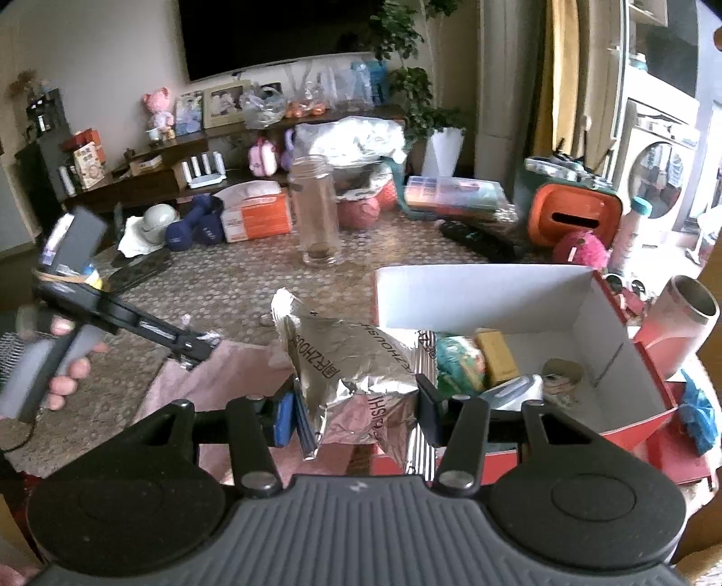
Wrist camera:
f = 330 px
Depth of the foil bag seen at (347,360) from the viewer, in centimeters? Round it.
About 13 centimeters from the camera.
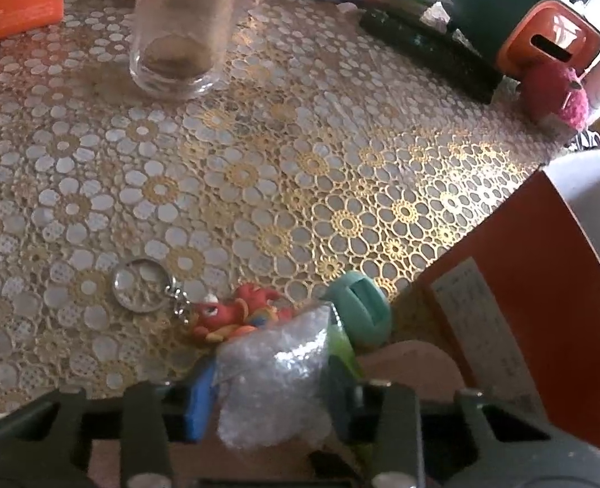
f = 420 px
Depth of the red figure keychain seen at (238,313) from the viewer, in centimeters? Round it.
About 18 centimeters from the camera.
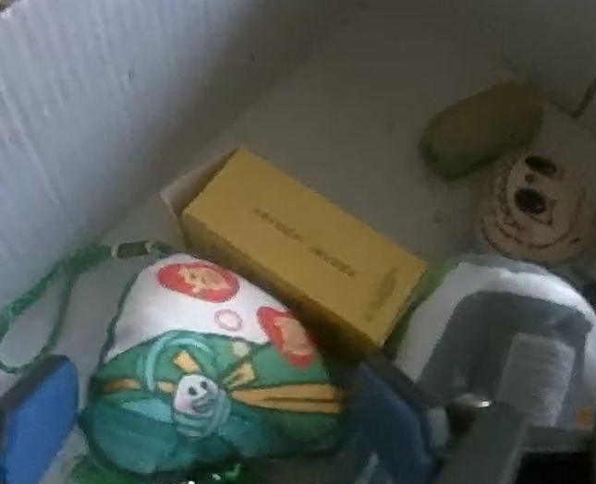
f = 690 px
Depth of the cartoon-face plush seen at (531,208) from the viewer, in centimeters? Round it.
About 22 centimeters from the camera.
